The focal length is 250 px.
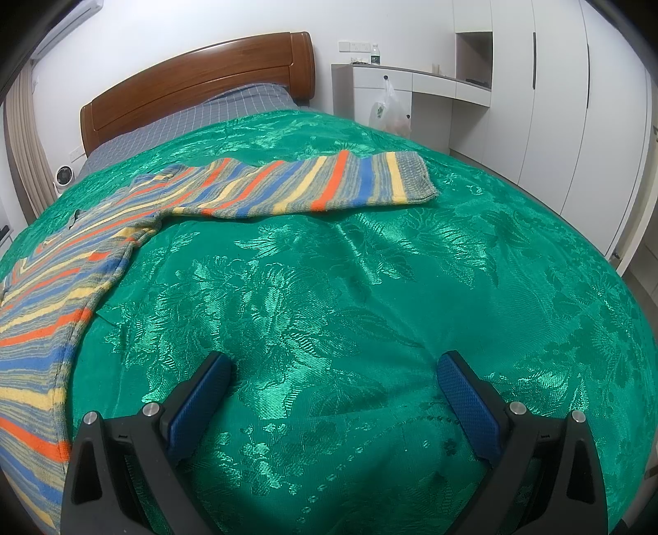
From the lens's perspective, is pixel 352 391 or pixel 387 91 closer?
pixel 352 391

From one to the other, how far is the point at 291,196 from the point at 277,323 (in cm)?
11.8

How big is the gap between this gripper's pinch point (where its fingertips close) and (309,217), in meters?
0.092

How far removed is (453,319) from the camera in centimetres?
10.6

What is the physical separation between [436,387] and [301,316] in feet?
0.213

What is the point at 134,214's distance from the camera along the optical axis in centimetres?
20.9

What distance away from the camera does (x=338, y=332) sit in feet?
0.344

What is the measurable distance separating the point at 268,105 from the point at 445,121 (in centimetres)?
172.3

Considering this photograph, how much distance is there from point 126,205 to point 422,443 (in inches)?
14.44

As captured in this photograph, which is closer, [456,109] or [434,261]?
[434,261]

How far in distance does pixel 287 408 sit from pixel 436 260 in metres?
0.107

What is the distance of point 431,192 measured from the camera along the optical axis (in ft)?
0.560

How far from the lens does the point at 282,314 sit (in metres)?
0.112

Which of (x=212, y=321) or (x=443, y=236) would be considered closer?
(x=212, y=321)

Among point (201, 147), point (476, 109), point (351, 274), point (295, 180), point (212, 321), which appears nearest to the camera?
point (212, 321)

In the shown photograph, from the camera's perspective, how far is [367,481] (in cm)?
6.3

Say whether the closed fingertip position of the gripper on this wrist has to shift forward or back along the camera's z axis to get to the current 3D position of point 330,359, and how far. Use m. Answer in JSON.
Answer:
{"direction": "back", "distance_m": 0.033}

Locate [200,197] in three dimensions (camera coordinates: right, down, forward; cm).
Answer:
(-12.9, -8.3, 21.4)

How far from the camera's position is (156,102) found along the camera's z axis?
3.463 feet

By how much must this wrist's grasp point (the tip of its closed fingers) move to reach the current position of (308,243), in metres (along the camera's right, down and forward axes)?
(-0.015, -0.060, 0.019)

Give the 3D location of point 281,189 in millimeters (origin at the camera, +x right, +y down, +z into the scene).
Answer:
(-43, -78, 201)

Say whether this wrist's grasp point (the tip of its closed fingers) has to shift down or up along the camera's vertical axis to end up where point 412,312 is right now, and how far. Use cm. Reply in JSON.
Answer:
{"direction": "up", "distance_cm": 2.3}

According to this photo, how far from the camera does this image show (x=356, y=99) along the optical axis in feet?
4.012

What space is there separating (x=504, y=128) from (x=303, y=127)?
6.340ft

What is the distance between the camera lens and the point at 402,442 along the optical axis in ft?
0.236

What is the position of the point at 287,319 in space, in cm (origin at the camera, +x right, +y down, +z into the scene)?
(-2.0, 1.6, 11.0)

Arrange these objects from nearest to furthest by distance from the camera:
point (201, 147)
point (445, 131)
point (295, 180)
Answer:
point (295, 180), point (201, 147), point (445, 131)
